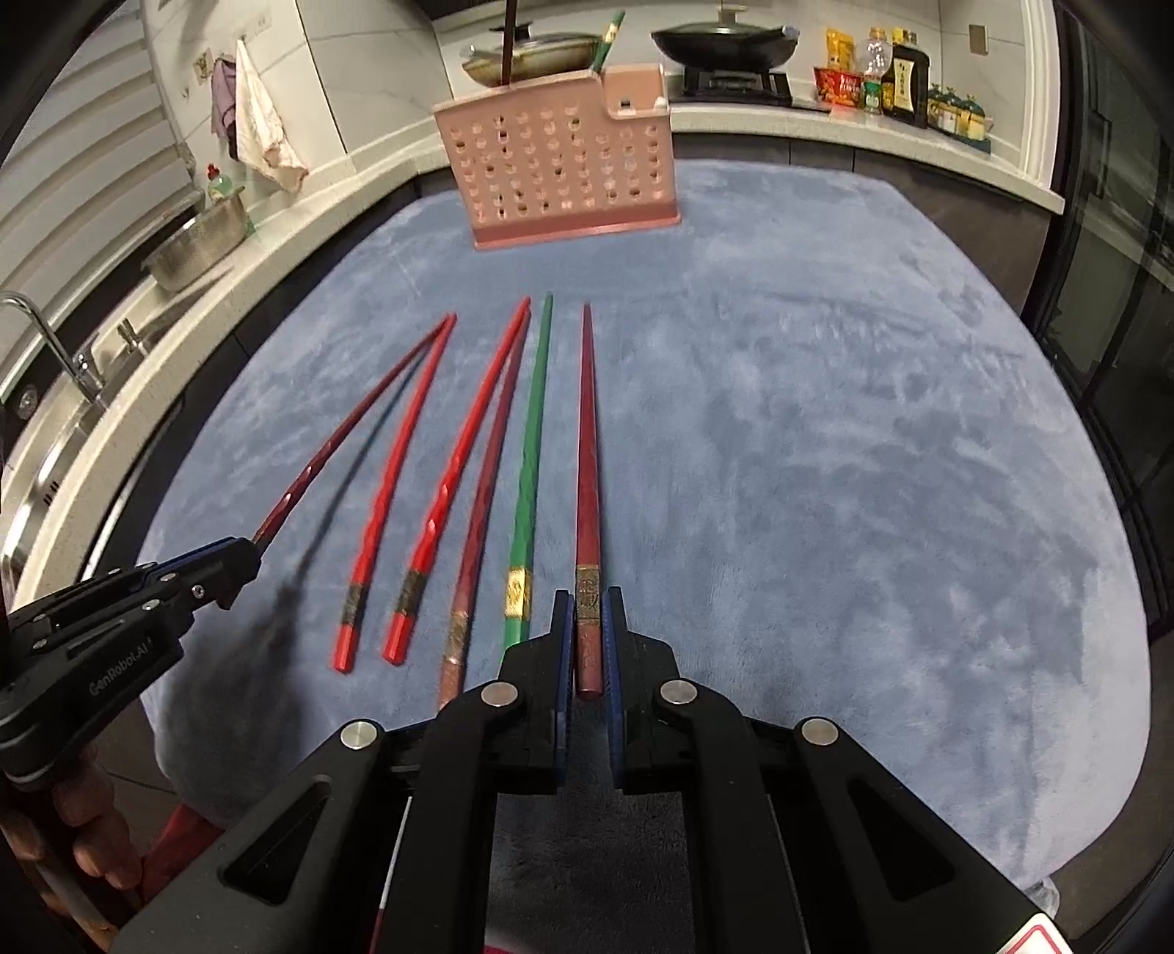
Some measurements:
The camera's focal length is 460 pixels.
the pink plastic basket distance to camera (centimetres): 28
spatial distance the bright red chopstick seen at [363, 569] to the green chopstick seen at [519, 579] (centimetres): 8
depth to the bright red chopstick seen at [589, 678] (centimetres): 11
